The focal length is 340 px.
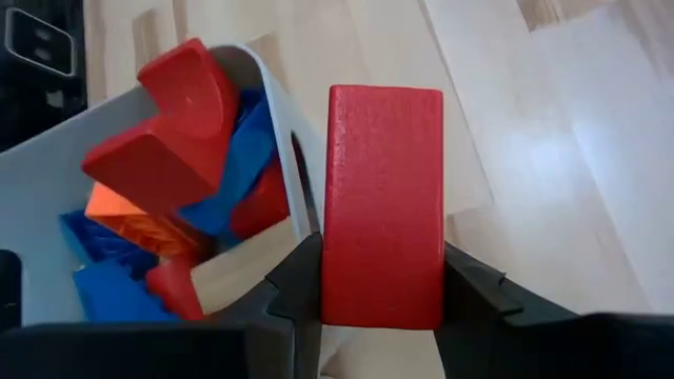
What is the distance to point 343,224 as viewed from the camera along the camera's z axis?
0.276 feet

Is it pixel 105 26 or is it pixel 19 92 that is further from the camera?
pixel 105 26

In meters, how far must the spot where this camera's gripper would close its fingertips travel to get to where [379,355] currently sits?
0.092

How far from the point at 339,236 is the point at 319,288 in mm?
16

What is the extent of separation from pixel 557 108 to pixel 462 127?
44 millimetres

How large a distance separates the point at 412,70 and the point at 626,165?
112 mm

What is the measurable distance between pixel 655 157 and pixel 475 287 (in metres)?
0.138

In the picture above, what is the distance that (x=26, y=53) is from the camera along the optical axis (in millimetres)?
252

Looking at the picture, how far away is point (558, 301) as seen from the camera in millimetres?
151

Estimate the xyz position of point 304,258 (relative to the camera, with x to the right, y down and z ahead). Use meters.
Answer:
(-0.010, 0.017, 0.087)

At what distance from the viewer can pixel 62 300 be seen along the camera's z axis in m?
0.197

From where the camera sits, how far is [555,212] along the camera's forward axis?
15.7 cm

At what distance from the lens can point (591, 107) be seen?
15.9cm

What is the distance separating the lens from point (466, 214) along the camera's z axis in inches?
6.71

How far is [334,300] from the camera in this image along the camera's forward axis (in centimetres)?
8.2

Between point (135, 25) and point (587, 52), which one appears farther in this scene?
point (135, 25)

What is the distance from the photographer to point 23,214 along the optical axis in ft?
0.601

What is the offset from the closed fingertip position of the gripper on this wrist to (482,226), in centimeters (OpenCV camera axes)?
(5.7, -0.1, 5.8)

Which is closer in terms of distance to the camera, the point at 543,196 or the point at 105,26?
the point at 543,196

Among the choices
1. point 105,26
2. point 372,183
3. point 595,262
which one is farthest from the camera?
point 105,26

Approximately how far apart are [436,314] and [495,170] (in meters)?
0.110

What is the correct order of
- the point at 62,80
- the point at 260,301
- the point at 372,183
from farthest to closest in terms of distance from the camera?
the point at 62,80
the point at 372,183
the point at 260,301

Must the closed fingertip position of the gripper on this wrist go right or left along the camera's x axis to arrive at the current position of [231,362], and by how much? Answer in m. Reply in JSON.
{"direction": "left", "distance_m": 0.023}

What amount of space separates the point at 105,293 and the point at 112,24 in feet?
0.797

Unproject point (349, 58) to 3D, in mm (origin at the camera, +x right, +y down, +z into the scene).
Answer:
(3, -80, 208)

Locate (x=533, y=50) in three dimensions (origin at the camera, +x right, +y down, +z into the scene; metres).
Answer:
(0.096, -0.071, 0.172)

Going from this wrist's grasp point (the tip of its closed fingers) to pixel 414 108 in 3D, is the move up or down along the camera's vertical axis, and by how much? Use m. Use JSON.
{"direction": "up", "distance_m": 0.039}
